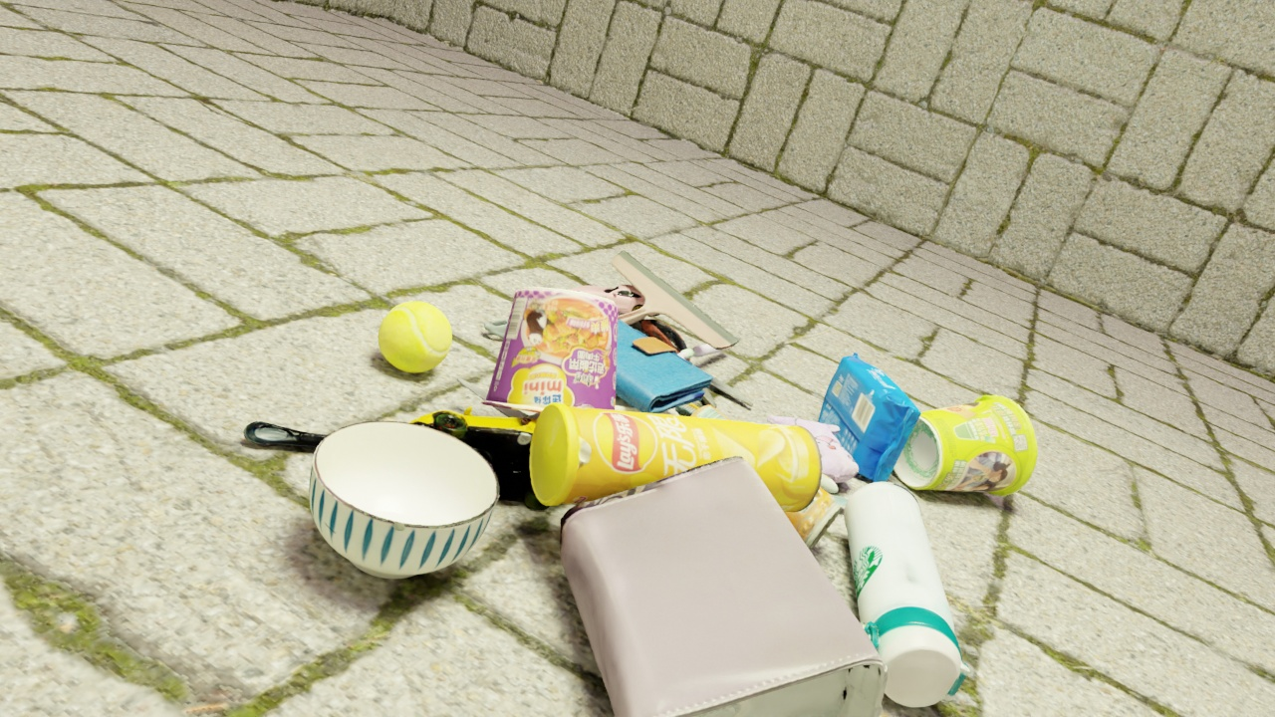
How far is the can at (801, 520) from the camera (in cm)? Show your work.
Edges: (700, 406), (819, 541)
True size ≈ 15.4 cm
Size in the image = √((819 - 700)² + (541 - 406)²) = 180 px
Focal length ≈ 910 px
Depth = focal length × true size / size in the image = 910 × 15.4 / 180 = 77.9 cm
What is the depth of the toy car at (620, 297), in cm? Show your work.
Edges: (577, 286), (625, 317)
True size ≈ 7.2 cm
Size in the image = √((625 - 577)² + (317 - 286)²) = 57 px
Depth = focal length × true size / size in the image = 910 × 7.2 / 57 = 114.9 cm
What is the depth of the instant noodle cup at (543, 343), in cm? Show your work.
Edges: (486, 393), (615, 392)
True size ≈ 10.4 cm
Size in the image = √((615 - 486)² + (393 - 392)²) = 129 px
Depth = focal length × true size / size in the image = 910 × 10.4 / 129 = 73.4 cm
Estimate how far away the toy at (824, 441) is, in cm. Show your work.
Edges: (772, 415), (843, 483)
True size ≈ 10.1 cm
Size in the image = √((843 - 772)² + (483 - 415)²) = 98 px
Depth = focal length × true size / size in the image = 910 × 10.1 / 98 = 93.8 cm
